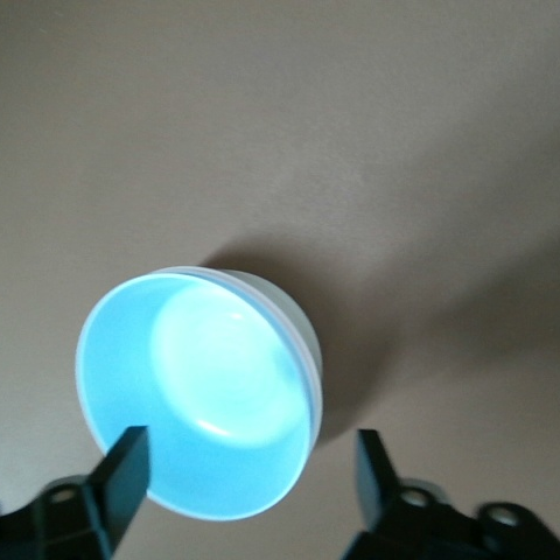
**At which pixel can you see the blue bowl, and how far away, in cm? Write N/A for anything that's not in the picture.**
(201, 390), 24.9 centimeters

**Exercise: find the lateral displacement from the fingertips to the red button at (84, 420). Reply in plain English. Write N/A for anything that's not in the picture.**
N/A

